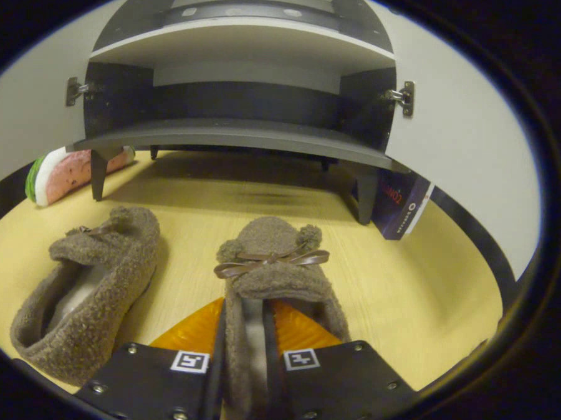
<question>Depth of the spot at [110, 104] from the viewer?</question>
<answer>Approximately 20.1 centimeters</answer>
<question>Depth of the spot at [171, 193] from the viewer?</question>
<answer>Approximately 27.9 centimeters</answer>
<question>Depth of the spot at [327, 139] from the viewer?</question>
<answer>Approximately 25.4 centimeters</answer>
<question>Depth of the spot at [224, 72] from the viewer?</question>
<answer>Approximately 34.9 centimeters</answer>
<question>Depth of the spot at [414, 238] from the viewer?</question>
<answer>Approximately 30.2 centimeters</answer>
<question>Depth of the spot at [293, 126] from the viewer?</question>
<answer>Approximately 34.7 centimeters</answer>
